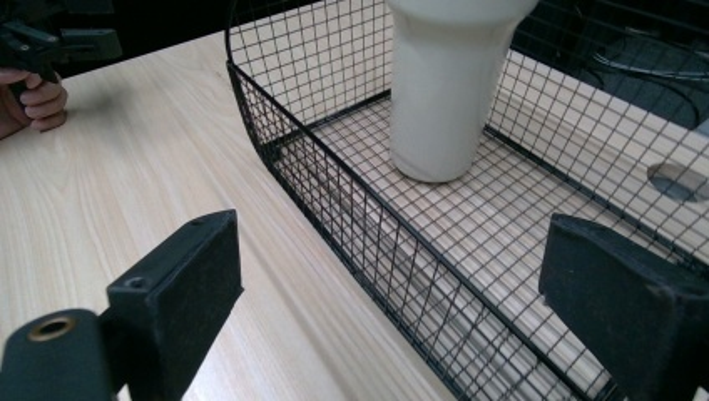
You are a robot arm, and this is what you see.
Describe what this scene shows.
A wire mesh basket sits on a light wood-grain table with a white tapered container in it. Two dark gripper jaws reach in from the bottom of the view. Part of a person's hand can be seen at the left edge, near some dark equipment.
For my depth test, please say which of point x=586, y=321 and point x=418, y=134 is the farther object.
I'd go with point x=418, y=134.
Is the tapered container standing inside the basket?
Yes, it is standing inside the wire mesh basket.
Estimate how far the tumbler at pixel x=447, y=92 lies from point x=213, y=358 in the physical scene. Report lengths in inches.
9.2in
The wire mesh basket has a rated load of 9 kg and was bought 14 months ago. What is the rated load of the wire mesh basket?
9 kg
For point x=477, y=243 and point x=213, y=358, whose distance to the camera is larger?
Probably point x=477, y=243.
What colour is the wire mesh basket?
Black
